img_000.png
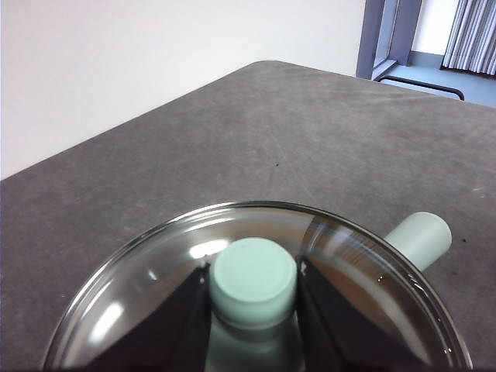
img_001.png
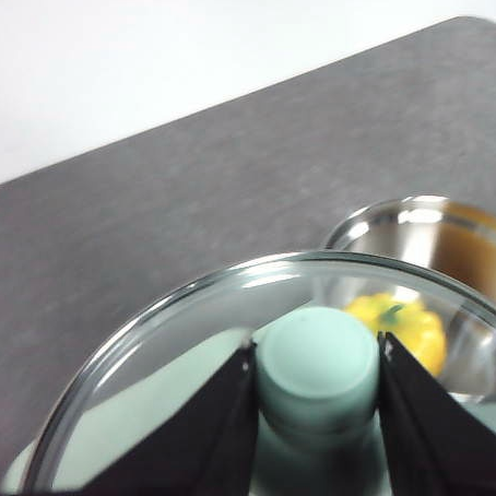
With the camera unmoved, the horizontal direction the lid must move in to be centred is right.
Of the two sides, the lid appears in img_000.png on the right.
